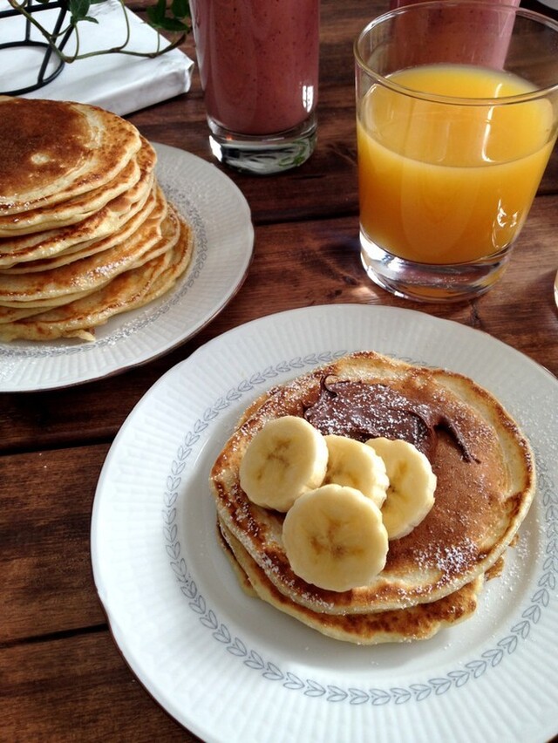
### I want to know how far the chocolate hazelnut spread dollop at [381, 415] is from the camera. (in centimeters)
Roughly 39.6 cm from the viewpoint.

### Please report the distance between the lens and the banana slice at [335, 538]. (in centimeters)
Looks like 34.6 cm.

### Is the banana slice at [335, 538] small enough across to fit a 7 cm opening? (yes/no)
Yes.

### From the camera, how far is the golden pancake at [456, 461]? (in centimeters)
It's about 38.6 cm away.

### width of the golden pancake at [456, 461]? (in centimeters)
Approximately 11.5 cm.

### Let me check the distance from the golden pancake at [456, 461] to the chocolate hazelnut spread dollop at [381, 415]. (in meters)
Just about 0.032 m.

